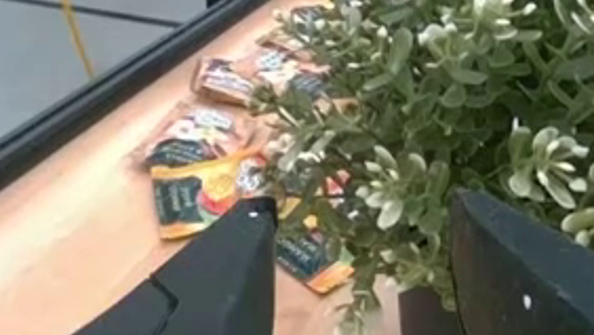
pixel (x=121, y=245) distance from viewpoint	14.7 in
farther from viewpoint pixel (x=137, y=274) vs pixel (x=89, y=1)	Pixel (x=89, y=1)
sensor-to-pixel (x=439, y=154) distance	6.7 in
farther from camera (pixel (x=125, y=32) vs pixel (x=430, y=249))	Pixel (x=125, y=32)
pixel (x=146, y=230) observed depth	15.1 in
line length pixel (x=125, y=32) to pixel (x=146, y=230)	100.6 in
